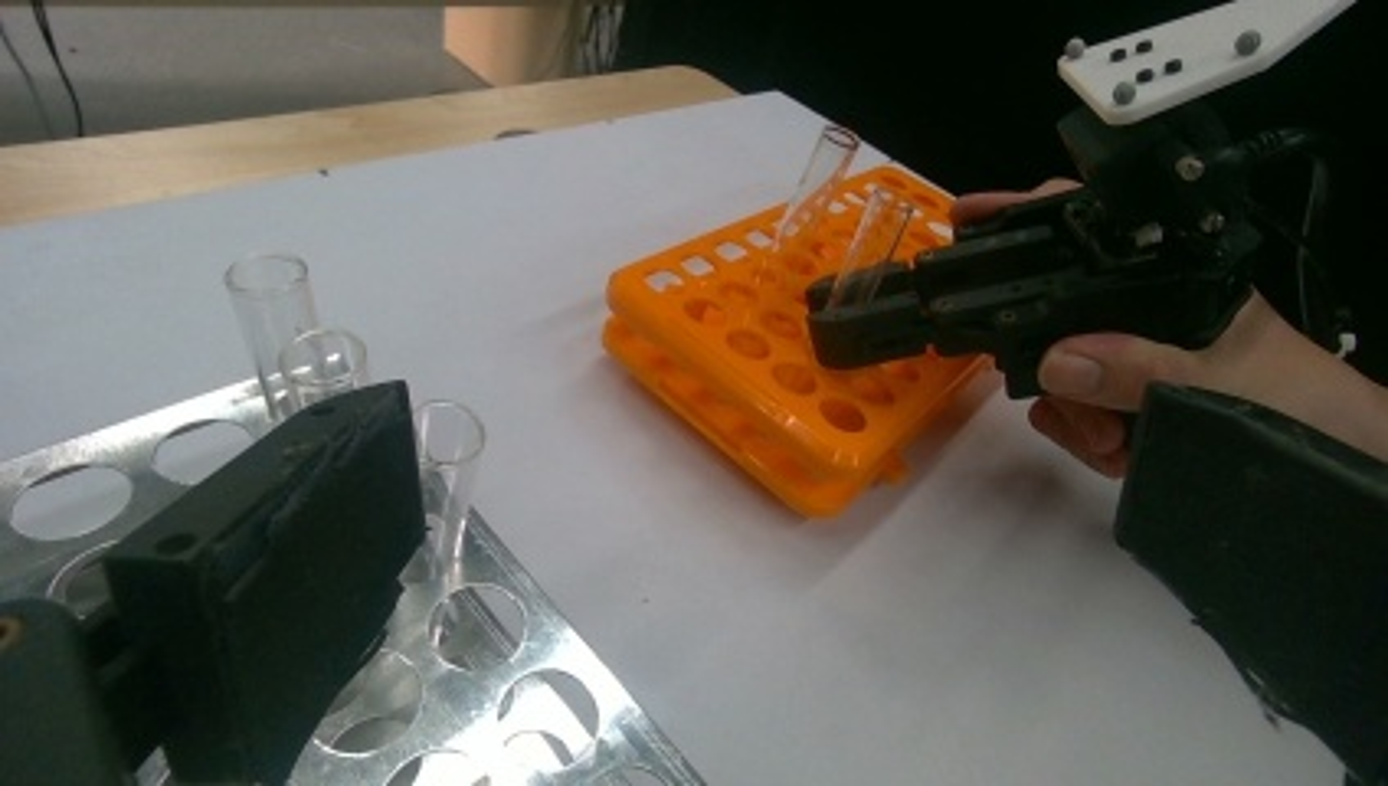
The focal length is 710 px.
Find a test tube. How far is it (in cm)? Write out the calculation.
Position in the image: (266, 276)
Endpoints: (248, 343), (316, 320)
Size in the image = √((316 - 248)² + (343 - 320)²) = 72 px
Physical size ≈ 1.4 cm
Depth = focal length × physical size / size in the image = 710 × 1.4 / 72 = 13.8 cm
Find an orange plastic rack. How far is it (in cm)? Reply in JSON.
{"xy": [813, 424], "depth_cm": 24.5}
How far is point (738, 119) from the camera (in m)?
0.551
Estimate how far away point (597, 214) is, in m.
0.402
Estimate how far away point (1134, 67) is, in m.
0.209
